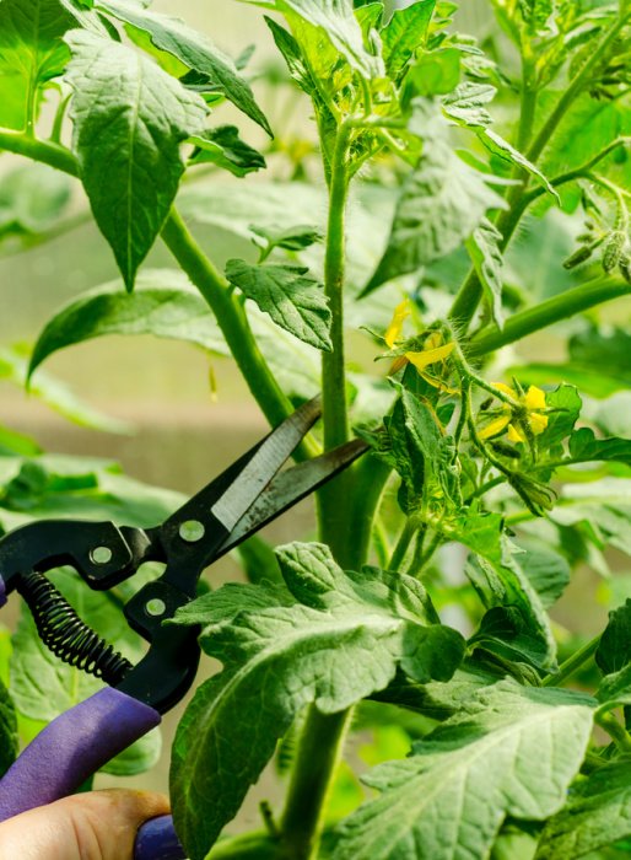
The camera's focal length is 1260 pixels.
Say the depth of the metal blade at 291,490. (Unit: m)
0.350 m

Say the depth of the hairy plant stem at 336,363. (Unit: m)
0.333 m

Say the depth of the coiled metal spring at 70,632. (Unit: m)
0.336 m

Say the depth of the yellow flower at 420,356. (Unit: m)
0.311 m

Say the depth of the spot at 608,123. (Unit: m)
0.377 m

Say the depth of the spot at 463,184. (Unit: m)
0.245 m

